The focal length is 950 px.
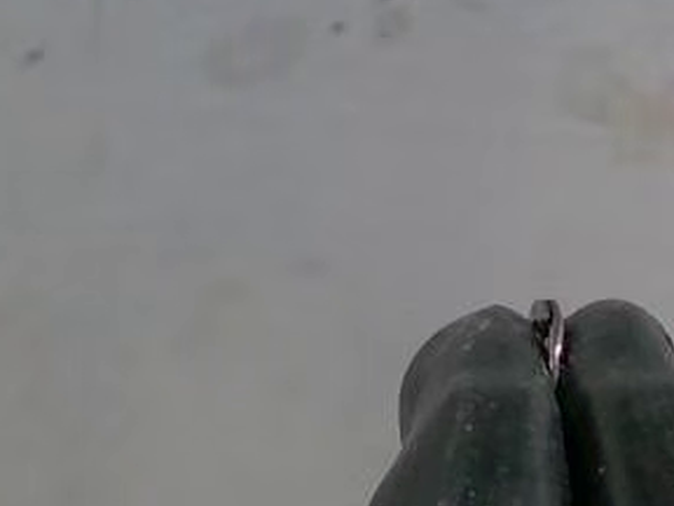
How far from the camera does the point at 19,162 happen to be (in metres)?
0.83

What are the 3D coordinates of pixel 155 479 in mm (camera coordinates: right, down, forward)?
(-155, 193, 828)

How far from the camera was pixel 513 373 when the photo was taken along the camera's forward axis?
0.247 ft

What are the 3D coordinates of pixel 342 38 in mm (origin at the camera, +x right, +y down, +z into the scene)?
(4, -155, 698)

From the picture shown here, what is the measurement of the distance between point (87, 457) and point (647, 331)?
31.85 inches

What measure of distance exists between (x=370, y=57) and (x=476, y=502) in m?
0.65

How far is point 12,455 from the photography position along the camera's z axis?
0.85 meters

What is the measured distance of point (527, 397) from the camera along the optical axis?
0.07 m

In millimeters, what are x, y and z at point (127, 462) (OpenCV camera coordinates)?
(-178, 179, 832)

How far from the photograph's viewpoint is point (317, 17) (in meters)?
0.70

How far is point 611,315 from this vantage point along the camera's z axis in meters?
0.09

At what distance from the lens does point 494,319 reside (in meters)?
0.09

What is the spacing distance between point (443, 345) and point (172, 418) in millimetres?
756

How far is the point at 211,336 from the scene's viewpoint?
0.80 m

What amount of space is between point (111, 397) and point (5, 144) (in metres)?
0.23

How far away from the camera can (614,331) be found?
0.276 feet
